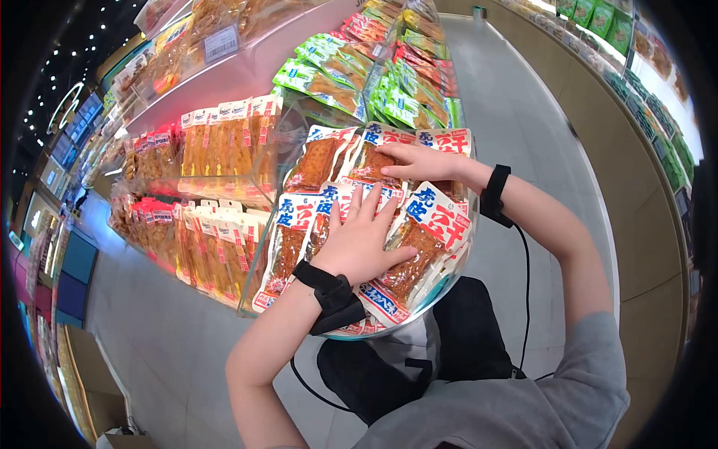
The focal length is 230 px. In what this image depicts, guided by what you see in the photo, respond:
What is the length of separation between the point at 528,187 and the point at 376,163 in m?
0.225

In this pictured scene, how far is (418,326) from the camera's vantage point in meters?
0.749

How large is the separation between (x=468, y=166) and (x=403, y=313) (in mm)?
206

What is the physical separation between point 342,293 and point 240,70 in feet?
1.299

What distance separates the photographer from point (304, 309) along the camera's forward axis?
207 millimetres

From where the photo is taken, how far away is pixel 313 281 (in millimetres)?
215

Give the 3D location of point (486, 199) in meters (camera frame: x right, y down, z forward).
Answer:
(0.167, -0.024, 0.267)

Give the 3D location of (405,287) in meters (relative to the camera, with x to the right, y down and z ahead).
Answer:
(0.058, 0.085, 0.272)

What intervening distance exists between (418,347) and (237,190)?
2.440ft

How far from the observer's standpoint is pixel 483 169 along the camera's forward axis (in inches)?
10.31

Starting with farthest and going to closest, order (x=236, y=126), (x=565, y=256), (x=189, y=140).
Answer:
(x=189, y=140), (x=236, y=126), (x=565, y=256)

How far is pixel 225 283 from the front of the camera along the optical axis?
0.357 meters

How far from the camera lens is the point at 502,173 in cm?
24.9

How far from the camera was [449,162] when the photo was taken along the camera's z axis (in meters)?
0.281

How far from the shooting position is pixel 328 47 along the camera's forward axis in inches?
16.49

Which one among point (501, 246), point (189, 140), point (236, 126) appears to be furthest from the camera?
point (501, 246)

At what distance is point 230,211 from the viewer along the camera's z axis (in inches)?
14.58

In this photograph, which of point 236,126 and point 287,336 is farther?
point 236,126

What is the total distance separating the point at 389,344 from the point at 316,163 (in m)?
0.662

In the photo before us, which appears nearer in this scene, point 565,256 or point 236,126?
point 565,256

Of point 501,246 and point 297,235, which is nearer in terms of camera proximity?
point 297,235

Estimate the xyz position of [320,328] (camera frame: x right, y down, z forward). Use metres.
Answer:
(-0.043, 0.123, 0.233)

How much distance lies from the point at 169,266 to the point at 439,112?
75.8cm
